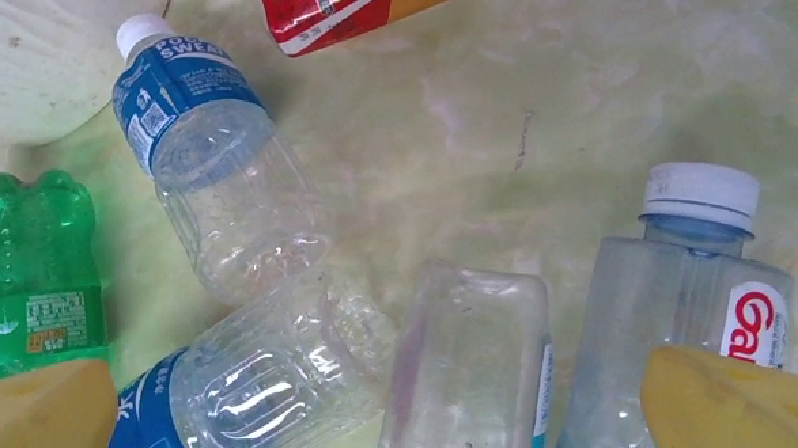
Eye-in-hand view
### Annotating this image, I draw a line starting at the green bottle at 34,287 and ending at the gripper. Does it head right or left?
right

### Holding the green bottle at 34,287 still, which way must the gripper be shifted, left or right as the camera sees it, to end up at the green bottle at 34,287?
left

